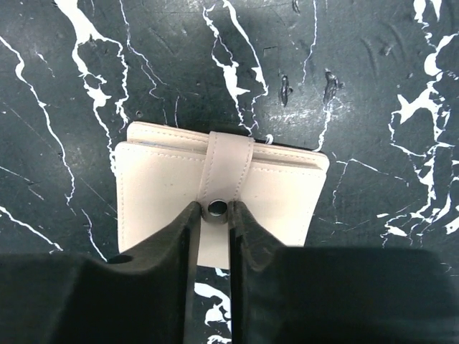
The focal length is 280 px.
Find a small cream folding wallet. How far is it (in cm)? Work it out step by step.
Position in the image: (169, 168)
Edge pixels: (117, 183), (311, 215)
Size in the image = √((311 - 117)² + (215 - 183)²) = 197 px
True size ≈ 10.4 cm
Depth = focal length × true size / size in the image = 280 × 10.4 / 197 = 14.8 cm
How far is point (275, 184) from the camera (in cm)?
14.4
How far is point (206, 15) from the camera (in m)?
0.119
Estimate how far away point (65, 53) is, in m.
0.127
